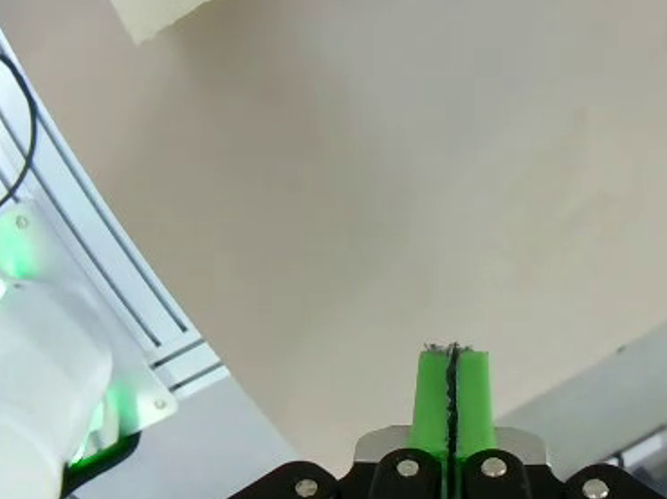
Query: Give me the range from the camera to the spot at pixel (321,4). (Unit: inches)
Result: roughly 13.5 in
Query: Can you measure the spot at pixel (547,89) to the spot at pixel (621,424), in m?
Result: roughly 1.743 m
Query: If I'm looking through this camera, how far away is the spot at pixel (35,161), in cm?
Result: roughly 50.6 cm
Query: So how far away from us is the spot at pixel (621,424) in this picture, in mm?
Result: roughly 1818 mm
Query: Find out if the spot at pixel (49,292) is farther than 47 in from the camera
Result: no
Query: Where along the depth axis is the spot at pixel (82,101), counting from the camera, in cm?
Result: roughly 35.0 cm
